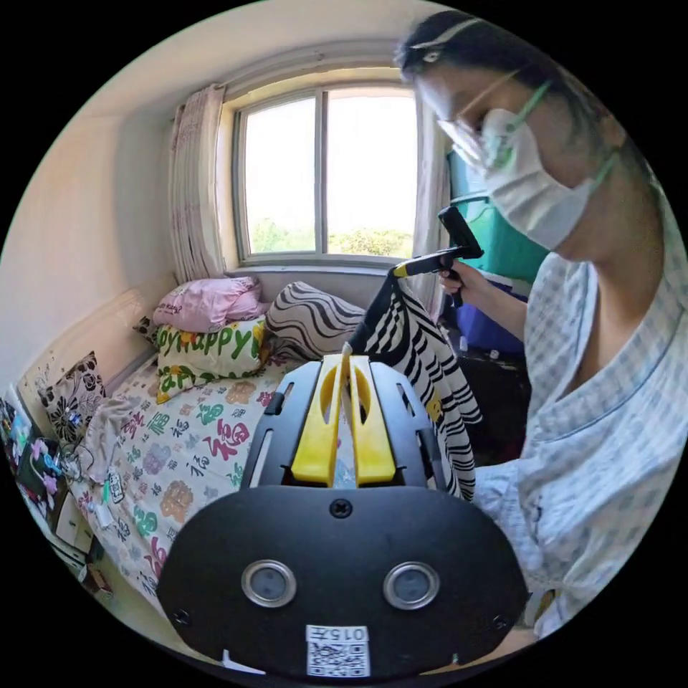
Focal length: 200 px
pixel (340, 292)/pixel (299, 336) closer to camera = pixel (299, 336)
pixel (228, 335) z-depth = 117.2 cm
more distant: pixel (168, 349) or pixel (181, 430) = pixel (168, 349)
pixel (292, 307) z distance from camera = 116.2 cm
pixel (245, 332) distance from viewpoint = 119.6 cm
